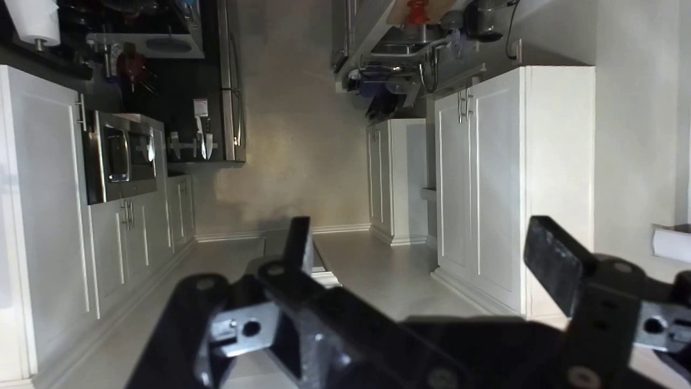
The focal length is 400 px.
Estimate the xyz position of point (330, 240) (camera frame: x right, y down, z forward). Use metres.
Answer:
(-0.177, 0.444, 3.872)

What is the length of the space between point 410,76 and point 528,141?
191.3cm

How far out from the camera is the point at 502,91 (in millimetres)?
1839

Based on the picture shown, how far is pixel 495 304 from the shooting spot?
6.282 feet

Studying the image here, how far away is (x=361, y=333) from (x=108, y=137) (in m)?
2.120

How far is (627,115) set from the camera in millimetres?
1578

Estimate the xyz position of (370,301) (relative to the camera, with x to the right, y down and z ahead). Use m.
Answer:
(0.121, 0.574, 2.146)

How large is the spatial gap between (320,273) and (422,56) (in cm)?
213.8

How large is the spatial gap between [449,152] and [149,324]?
185.3 centimetres

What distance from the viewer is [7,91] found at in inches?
47.93

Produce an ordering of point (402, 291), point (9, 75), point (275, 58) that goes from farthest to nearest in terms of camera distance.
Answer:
point (275, 58)
point (402, 291)
point (9, 75)

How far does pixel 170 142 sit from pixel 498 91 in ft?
7.890

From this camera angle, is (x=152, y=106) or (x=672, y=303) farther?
(x=152, y=106)

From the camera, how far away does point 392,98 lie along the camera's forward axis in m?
3.697

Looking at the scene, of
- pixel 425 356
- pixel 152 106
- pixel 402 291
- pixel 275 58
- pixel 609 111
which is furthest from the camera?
pixel 275 58

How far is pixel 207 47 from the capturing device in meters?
3.153

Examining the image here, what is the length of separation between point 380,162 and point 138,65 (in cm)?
219.6

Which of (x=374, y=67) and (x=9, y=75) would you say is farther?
(x=374, y=67)

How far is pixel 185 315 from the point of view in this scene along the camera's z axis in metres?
0.094

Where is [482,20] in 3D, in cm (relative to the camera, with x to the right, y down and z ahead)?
(72.7, -94.2, 213.9)

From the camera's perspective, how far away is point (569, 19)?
1.850 metres

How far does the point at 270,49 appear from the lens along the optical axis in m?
4.138

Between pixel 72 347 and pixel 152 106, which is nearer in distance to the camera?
pixel 72 347
